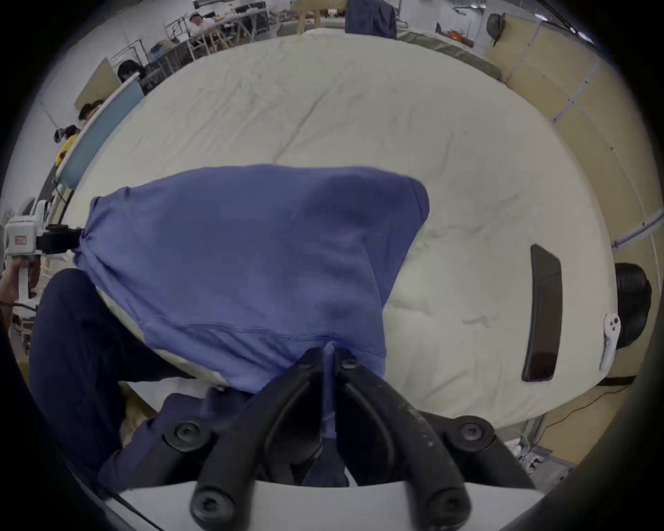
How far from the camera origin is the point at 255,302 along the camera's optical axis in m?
0.165

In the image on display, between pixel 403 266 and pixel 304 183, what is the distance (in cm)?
11.7

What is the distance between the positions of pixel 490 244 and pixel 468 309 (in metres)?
0.076

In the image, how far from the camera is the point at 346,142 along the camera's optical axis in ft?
0.632

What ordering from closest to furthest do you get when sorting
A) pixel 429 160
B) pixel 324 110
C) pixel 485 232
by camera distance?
pixel 485 232, pixel 429 160, pixel 324 110

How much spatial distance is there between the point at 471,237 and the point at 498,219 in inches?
2.25

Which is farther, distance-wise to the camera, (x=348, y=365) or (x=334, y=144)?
(x=334, y=144)

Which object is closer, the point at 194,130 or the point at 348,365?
the point at 348,365

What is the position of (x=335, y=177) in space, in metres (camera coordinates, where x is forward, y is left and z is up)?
(0.171, -0.003, 0.082)

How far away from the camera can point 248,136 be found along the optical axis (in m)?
0.203

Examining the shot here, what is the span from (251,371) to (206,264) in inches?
4.40

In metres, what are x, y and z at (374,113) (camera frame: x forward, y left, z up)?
(0.210, -0.057, 0.207)

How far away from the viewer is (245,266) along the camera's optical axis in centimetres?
16.6

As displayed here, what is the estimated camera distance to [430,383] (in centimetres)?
12.8

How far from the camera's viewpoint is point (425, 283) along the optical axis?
0.149 m

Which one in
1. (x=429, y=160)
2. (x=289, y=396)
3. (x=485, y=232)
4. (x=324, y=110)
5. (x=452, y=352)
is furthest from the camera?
(x=324, y=110)

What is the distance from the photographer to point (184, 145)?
0.211m

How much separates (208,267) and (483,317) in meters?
0.261

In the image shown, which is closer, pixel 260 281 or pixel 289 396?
pixel 289 396

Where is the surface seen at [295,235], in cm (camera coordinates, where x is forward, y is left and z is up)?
(16.8, 3.2, 2.7)

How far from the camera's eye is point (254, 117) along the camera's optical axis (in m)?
0.216

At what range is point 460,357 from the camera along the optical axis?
0.132 m

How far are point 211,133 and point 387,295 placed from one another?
32.1 cm
